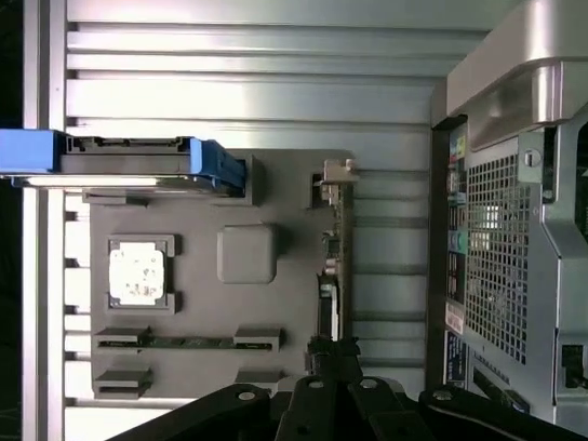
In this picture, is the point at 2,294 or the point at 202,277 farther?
the point at 2,294

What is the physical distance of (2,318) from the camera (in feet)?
4.129

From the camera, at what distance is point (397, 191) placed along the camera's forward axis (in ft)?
1.167

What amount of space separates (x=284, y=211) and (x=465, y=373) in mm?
196

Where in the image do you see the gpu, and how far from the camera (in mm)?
(336, 252), 282 mm

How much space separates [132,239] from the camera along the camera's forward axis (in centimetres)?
34.5

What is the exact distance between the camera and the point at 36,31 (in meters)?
0.367

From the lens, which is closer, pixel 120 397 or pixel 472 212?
pixel 472 212

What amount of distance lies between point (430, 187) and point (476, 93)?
0.338 feet

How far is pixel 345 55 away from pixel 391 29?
0.146 ft

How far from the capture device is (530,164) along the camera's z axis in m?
0.200

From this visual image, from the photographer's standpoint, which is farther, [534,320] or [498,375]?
[498,375]

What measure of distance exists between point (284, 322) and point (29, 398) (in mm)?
231

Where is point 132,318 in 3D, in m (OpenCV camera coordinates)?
(-0.134, 0.081, 0.357)

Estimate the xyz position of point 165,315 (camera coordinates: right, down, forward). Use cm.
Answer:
(-10.3, 7.6, 34.5)

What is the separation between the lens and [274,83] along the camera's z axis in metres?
0.359

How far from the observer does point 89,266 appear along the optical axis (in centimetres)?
37.2

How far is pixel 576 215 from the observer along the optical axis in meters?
0.330
